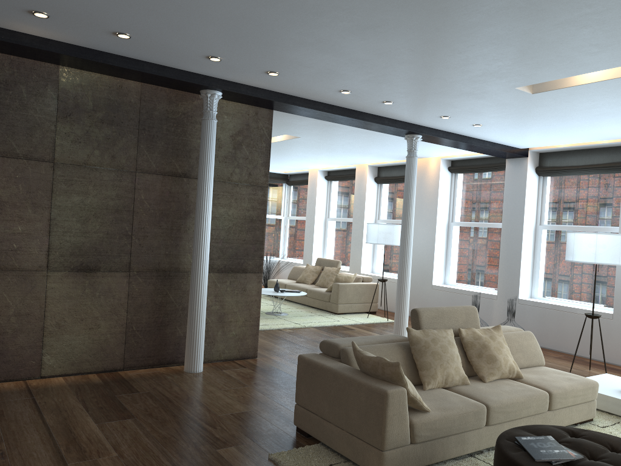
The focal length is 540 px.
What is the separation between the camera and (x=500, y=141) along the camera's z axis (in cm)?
782

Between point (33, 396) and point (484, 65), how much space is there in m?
4.67

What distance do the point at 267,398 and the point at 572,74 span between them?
385 cm

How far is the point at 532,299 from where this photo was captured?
8.43 meters

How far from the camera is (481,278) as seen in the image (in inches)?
371

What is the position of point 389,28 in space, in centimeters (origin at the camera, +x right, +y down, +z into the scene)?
(56, -144, 381)

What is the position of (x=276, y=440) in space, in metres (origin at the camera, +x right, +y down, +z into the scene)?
(-0.24, 1.50, 3.91)

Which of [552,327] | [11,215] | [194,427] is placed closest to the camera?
[194,427]

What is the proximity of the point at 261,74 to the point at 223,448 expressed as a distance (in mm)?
3337

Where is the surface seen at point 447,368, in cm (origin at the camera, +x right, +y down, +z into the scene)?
(107, 105, 417)

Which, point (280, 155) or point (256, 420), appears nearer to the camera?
point (256, 420)

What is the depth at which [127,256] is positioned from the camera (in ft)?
17.7

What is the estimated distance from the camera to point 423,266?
1010 cm

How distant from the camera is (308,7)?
353 cm

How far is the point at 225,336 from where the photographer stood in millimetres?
6043

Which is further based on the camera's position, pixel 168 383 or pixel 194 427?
pixel 168 383

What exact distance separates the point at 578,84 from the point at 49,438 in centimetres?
516

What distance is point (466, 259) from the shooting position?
972 centimetres

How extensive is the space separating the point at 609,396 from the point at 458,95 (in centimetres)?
321

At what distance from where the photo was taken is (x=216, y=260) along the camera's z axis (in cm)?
594

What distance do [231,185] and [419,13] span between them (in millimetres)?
3096

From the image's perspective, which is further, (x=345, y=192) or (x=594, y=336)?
(x=345, y=192)

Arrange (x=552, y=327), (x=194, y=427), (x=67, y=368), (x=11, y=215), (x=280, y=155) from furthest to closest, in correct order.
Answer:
(x=280, y=155)
(x=552, y=327)
(x=67, y=368)
(x=11, y=215)
(x=194, y=427)
